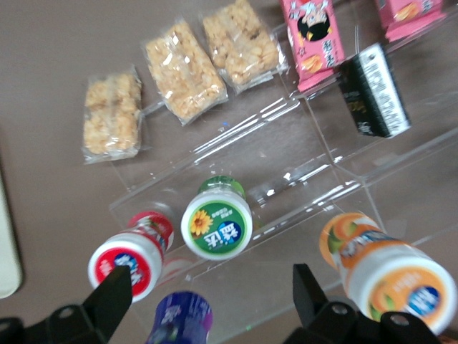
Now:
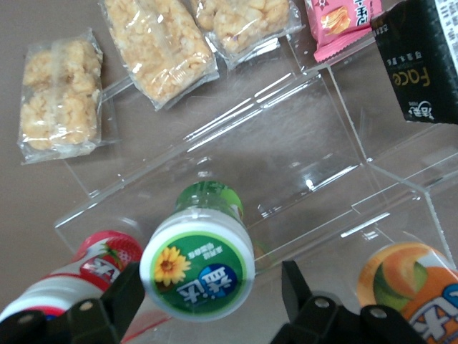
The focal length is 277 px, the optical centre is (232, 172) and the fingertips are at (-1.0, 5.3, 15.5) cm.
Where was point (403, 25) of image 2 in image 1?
[348, 74]
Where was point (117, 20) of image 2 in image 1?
[155, 60]
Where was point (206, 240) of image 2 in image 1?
[223, 206]
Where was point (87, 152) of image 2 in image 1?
[132, 155]
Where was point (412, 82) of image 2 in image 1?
[357, 109]
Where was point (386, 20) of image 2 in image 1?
[339, 69]
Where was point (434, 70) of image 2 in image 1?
[366, 103]
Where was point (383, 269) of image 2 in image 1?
[333, 228]
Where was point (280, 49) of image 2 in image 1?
[274, 81]
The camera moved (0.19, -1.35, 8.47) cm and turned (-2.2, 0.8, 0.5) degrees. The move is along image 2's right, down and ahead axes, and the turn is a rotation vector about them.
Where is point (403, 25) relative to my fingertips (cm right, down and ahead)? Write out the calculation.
Same point in image 1: (348, 74)
Lens distortion: small
Corrected for the turn = (348, 74) rotated by (2.2, -0.8, -0.5) degrees = (344, 61)
Shift in x = 344 - 403 = -59 px
Pixels from centre = 344 - 232 = 112 px
Depth = (focal length * move right - pixels from centre * move ahead) / shift = (277 * 0.19 - 112 * 8.47) / (-59) = (52.63 - 948.64) / (-59) = -896.01 / (-59) = 15.2 cm
Right of the camera ≈ 9.5 cm
Down from the camera ≈ -8.2 cm
Offset = (right, down, depth) - fingertips = (9.5, -8.2, 15.2) - (-1.0, 5.3, 15.5) = (10.5, -13.5, -0.3) cm
Would closing now pinch that exact spot? no
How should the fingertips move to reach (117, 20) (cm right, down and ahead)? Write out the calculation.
Same point in image 1: (155, 60)
Lens distortion: small
Corrected for the turn = (155, 60) rotated by (2.2, -0.8, -0.5) degrees = (148, 48)
Shift in x = 148 - 117 = 31 px
Pixels from centre = 148 - 232 = -84 px
Depth = (focal length * move right - pixels from centre * move ahead) / shift = (277 * 0.19 - (-84) * 8.47) / 31 = (52.63 - (-711.48)) / 31 = 764.11 / 31 = 24.6 cm
Right of the camera ≈ -10.3 cm
Down from the camera ≈ -13.7 cm
Offset = (right, down, depth) - fingertips = (-10.3, -13.7, 24.6) - (-1.0, 5.3, 15.5) = (-9.3, -19.0, 9.1) cm
Would closing now pinch that exact spot? no
